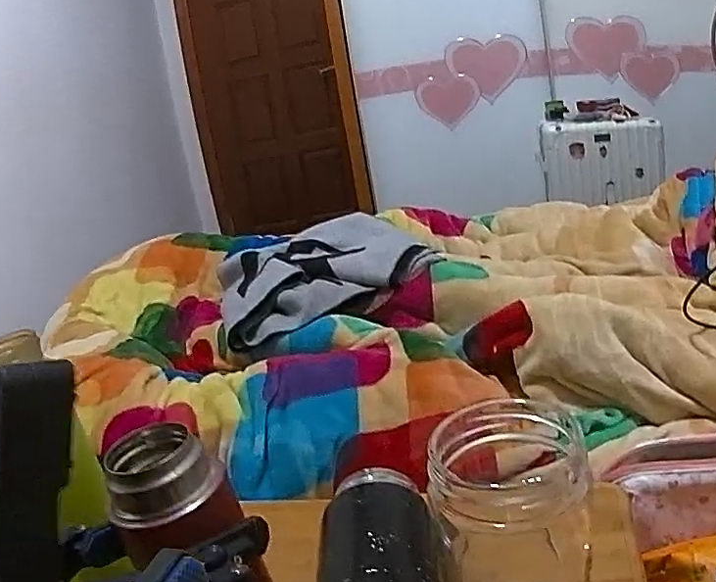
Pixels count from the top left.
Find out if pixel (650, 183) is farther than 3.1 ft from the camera Yes.
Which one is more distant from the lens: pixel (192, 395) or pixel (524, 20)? That would be pixel (524, 20).
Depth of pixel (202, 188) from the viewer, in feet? The depth is 10.1 ft.
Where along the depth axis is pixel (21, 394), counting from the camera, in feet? 0.5 ft.
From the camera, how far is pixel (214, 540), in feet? Pixel (214, 540) sits about 0.8 ft away.
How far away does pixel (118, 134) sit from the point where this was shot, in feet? Roughly 8.0 ft from the viewpoint.
